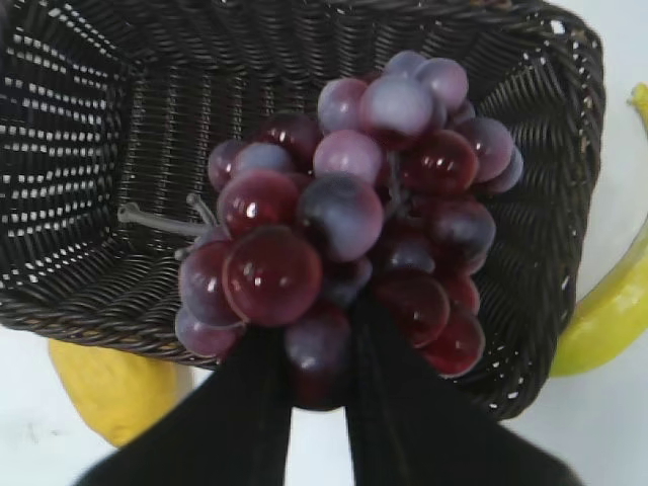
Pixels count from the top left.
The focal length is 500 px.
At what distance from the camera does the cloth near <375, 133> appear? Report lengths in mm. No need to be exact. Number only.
not in the image

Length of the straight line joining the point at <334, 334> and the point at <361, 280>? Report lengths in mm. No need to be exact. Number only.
18

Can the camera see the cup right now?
nope

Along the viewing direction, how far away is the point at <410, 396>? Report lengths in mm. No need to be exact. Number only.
75

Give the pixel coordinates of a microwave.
microwave not visible

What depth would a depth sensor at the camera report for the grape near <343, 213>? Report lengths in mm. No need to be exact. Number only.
98

